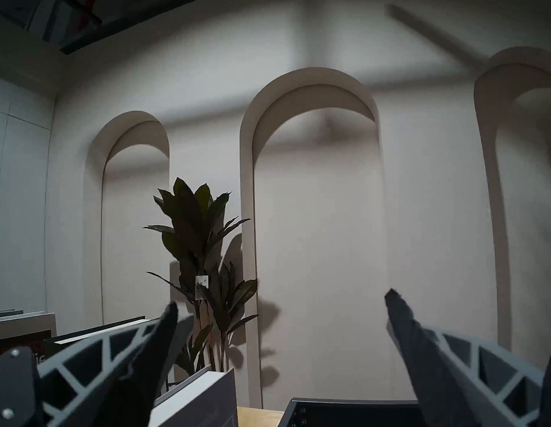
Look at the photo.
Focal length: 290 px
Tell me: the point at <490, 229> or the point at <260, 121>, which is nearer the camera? the point at <490, 229>
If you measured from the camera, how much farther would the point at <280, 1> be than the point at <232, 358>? roughly 0.8 feet
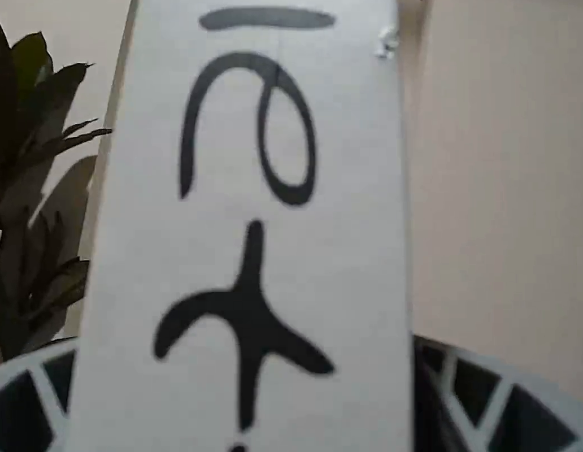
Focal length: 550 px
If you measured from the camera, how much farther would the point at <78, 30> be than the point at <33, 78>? roughly 0.8 feet
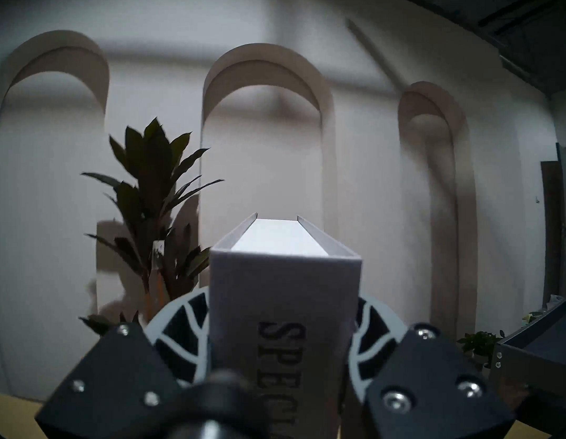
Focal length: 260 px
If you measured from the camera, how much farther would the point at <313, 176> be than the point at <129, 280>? roughly 1.7 feet
